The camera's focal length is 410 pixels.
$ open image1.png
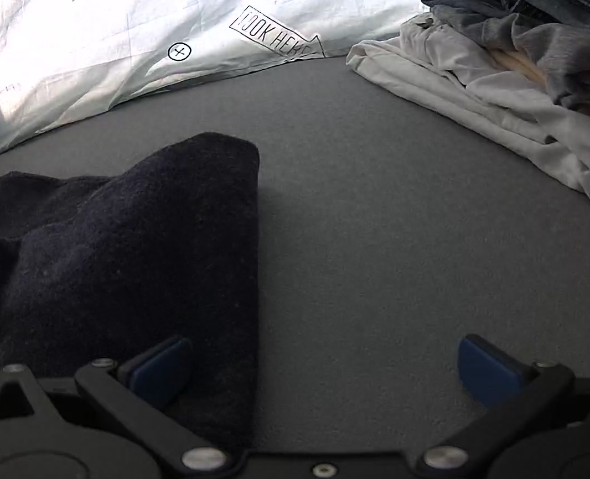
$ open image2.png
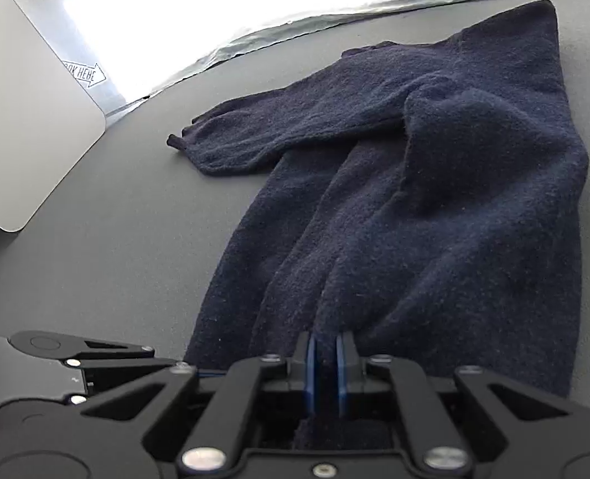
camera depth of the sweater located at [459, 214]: 8.1 inches
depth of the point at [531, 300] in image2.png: 6.0 inches
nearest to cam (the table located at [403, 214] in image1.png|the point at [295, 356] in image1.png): the point at [295, 356] in image1.png
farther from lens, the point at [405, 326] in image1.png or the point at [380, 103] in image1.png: the point at [380, 103] in image1.png
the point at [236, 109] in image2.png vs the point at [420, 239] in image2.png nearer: the point at [420, 239] in image2.png
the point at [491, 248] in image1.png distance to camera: 7.5 inches
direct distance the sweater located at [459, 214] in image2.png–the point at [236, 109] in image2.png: 16.1 inches
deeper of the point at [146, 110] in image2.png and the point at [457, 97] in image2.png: the point at [146, 110] in image2.png
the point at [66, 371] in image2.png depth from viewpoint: 6.7 inches
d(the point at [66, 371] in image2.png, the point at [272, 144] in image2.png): 11.1 inches
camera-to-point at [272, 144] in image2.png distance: 15.3 inches
